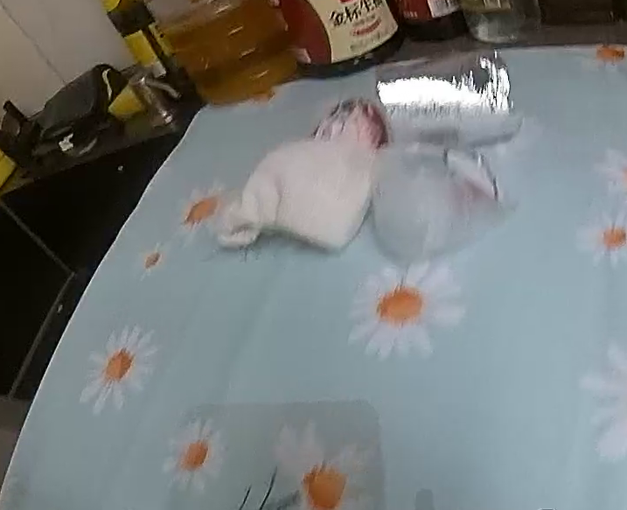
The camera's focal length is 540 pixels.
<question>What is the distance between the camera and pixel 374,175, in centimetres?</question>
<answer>28.8 cm</answer>
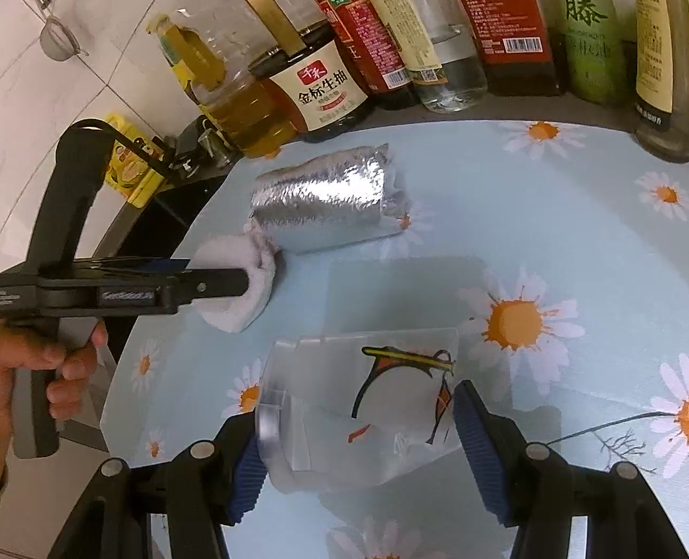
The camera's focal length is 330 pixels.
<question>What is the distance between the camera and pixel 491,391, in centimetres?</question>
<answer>12.8 cm</answer>
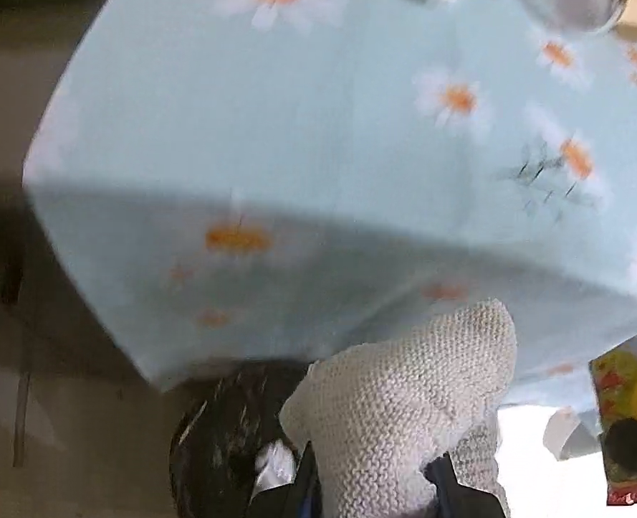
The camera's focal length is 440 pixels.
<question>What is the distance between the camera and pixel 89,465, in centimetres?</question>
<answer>77.9 cm</answer>
